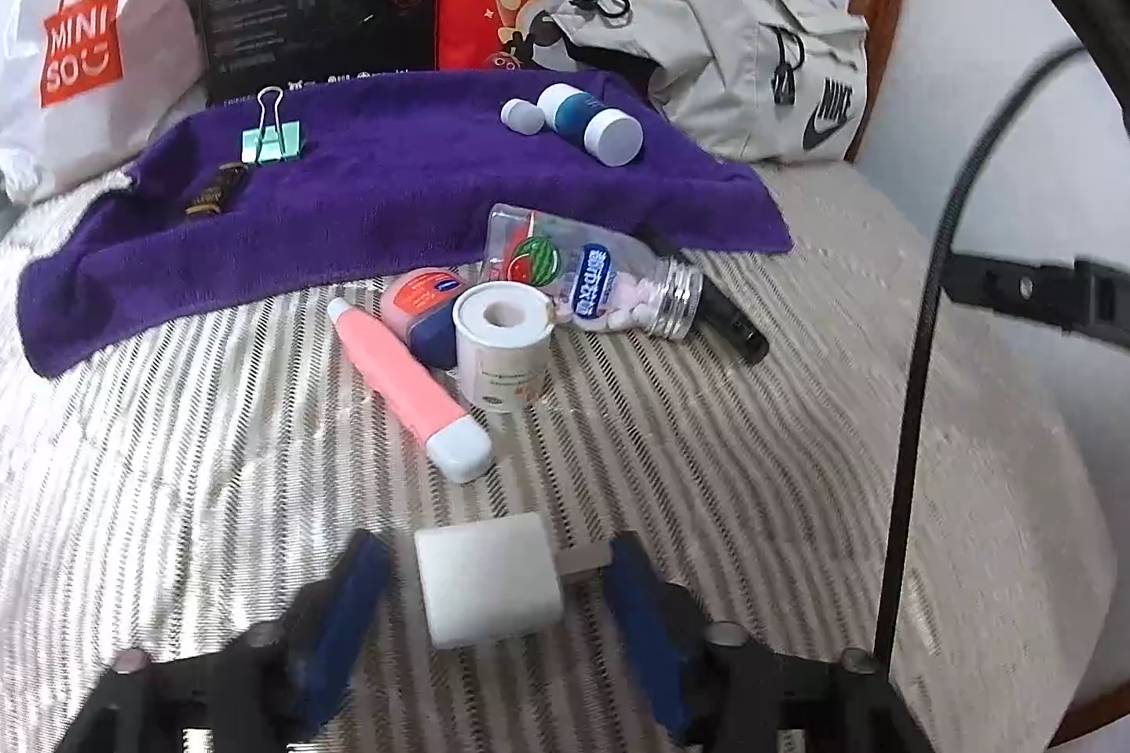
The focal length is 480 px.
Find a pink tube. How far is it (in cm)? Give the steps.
Pixel: (408, 383)
Opposite edges: (386, 407), (426, 369)
Size in pixels = √((426 - 386)² + (407 - 369)²) = 55 px
True size ≈ 1.7 cm
Distance = focal length × true size / size in pixels = 480 × 1.7 / 55 = 14.8 cm
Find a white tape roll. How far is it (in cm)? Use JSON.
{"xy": [502, 344], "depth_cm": 13.3}
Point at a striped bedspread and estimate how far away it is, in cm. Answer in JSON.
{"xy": [110, 501], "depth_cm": 12.5}
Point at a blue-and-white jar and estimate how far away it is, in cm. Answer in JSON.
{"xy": [593, 116], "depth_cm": 24.9}
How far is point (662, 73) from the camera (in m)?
0.282
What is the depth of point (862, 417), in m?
0.162
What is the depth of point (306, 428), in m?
0.147
